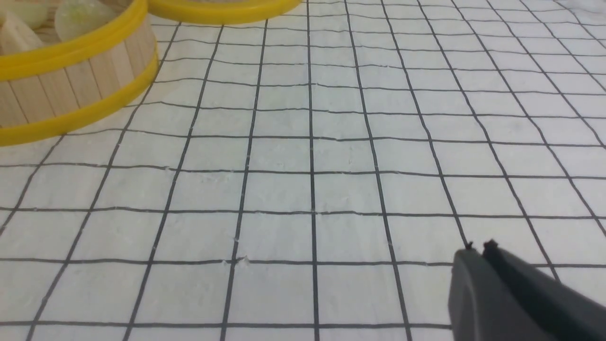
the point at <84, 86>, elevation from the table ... 3.3 cm
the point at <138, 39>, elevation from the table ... 4.4 cm
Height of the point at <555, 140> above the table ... 0.0 cm
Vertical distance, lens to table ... 21.3 cm
